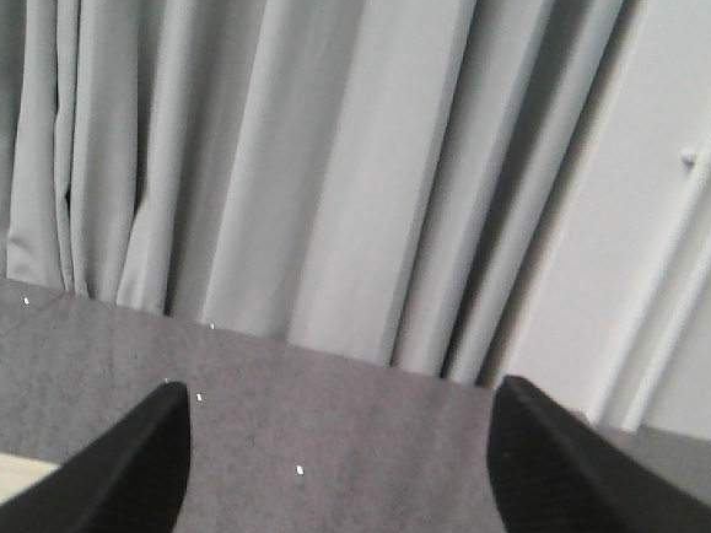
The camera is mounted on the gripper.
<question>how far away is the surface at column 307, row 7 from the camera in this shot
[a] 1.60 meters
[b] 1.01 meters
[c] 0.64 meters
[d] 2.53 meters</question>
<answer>c</answer>
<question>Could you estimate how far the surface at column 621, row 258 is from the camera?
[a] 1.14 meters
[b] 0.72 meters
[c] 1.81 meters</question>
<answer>b</answer>
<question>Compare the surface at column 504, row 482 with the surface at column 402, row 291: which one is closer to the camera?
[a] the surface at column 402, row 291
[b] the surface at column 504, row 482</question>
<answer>b</answer>
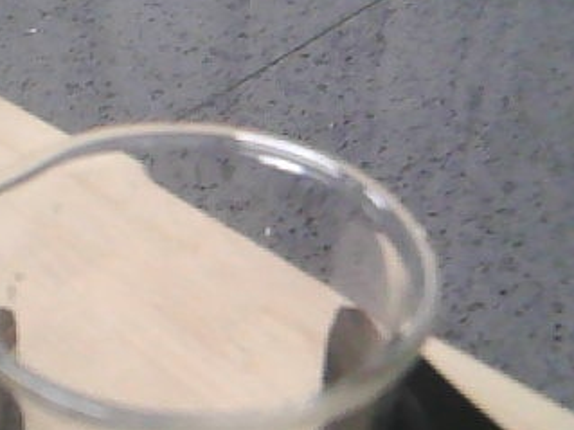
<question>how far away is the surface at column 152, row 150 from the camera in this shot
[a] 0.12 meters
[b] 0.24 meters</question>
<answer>a</answer>
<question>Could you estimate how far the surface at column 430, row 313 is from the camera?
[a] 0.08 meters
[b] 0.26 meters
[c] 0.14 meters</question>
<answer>c</answer>
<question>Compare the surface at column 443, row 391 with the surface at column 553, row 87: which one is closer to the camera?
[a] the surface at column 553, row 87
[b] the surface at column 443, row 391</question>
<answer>b</answer>
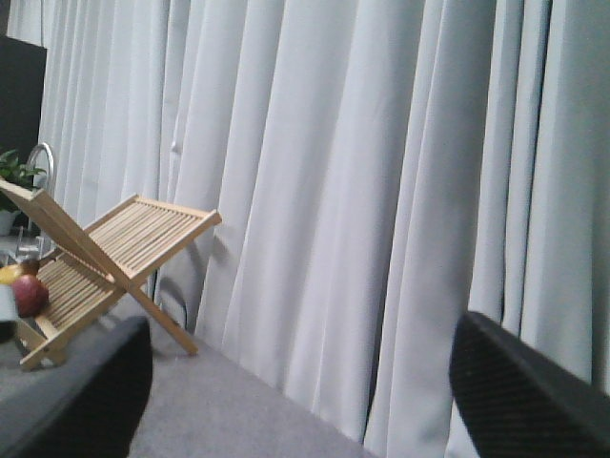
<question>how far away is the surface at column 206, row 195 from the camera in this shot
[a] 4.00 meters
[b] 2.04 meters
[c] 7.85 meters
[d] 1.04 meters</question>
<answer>d</answer>
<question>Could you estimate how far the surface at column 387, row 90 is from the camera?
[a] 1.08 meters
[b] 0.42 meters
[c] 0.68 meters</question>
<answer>c</answer>
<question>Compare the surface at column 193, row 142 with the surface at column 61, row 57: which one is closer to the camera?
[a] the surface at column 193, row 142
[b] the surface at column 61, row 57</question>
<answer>a</answer>
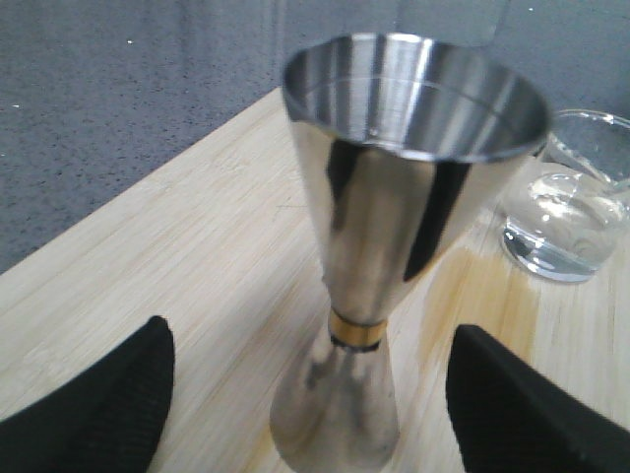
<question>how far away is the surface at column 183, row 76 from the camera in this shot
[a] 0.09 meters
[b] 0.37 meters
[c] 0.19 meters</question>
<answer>b</answer>
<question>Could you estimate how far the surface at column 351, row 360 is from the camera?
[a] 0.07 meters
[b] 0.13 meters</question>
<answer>b</answer>
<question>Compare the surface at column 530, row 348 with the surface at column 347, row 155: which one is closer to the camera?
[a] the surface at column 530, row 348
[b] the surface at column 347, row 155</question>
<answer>b</answer>
